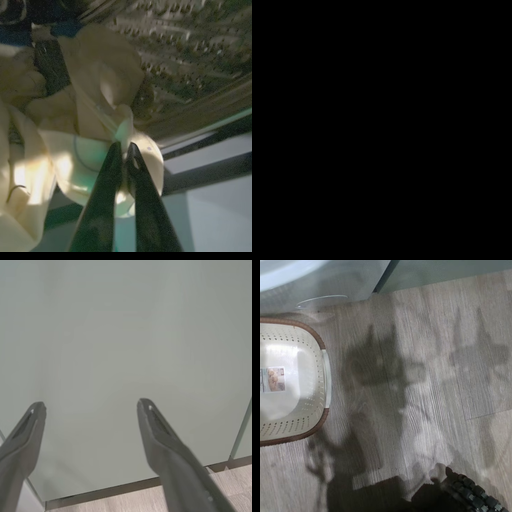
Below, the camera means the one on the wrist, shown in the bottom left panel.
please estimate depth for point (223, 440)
roughly 49.6cm
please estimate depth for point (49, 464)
roughly 39.2cm
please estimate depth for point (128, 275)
roughly 24.1cm
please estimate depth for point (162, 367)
roughly 33.1cm
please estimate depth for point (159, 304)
roughly 27.2cm
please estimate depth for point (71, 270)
roughly 21.9cm
